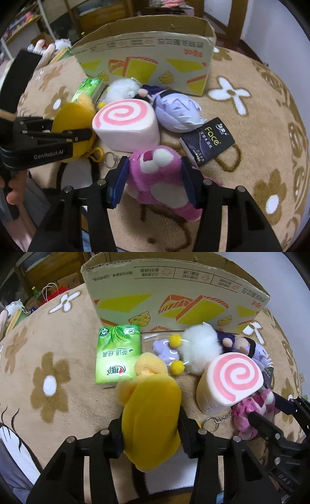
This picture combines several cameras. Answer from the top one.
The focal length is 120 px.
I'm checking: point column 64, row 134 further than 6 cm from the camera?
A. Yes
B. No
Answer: A
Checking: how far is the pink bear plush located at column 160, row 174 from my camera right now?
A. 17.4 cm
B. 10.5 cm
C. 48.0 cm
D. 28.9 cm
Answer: B
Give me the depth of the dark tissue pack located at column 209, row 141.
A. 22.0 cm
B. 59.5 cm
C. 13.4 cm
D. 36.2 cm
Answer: C
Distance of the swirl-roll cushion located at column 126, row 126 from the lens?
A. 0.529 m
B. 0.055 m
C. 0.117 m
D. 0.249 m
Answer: C
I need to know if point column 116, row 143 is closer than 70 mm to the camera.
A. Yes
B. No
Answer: B
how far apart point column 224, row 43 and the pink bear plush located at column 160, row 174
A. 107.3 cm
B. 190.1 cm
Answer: B
